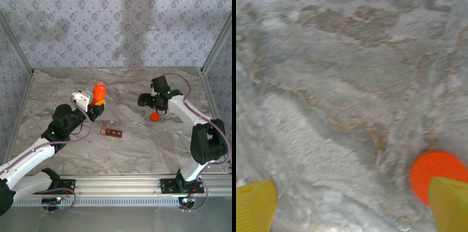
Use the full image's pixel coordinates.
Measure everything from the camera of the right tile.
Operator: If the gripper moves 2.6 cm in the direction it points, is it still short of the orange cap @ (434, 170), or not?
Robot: Yep
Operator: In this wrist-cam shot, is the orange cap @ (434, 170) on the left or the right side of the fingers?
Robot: Right
